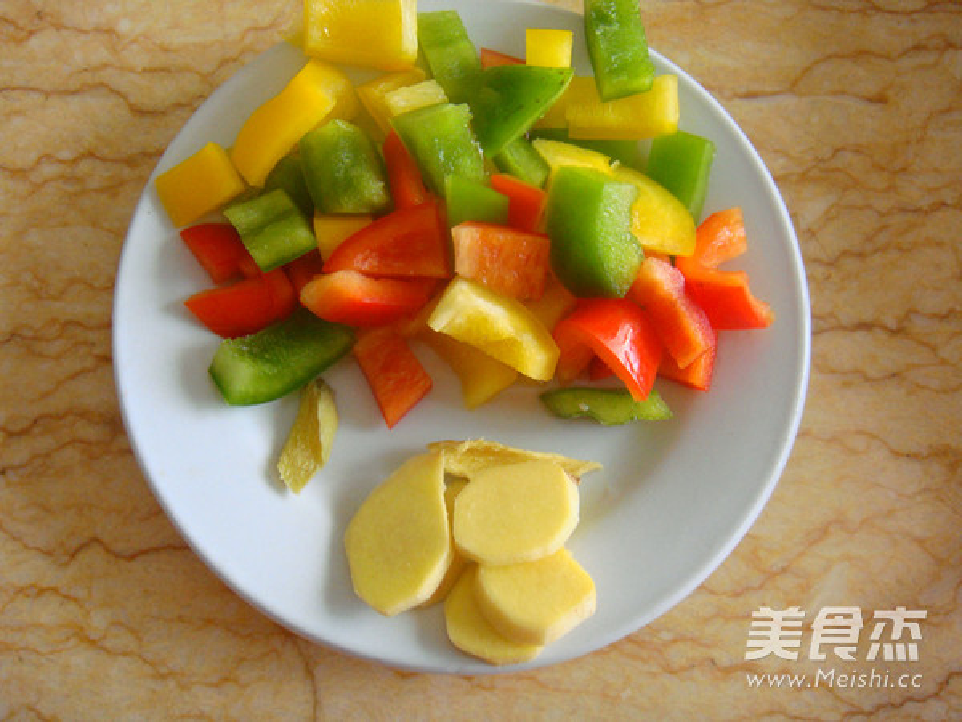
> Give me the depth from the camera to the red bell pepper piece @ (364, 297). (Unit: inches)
14.5
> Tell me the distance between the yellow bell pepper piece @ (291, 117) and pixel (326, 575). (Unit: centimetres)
12.9
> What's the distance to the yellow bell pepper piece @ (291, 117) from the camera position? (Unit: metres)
0.375
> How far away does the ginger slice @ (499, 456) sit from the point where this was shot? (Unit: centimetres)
37.5
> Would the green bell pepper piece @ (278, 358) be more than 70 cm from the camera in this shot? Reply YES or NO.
NO
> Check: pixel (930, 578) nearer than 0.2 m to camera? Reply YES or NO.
NO
